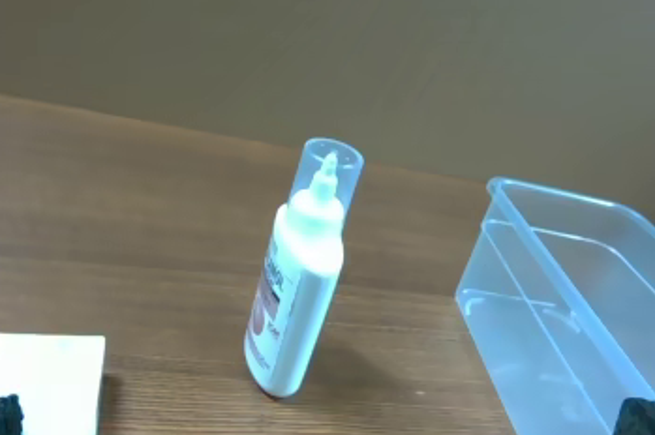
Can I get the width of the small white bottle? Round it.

4 centimeters

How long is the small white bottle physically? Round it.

14 centimeters

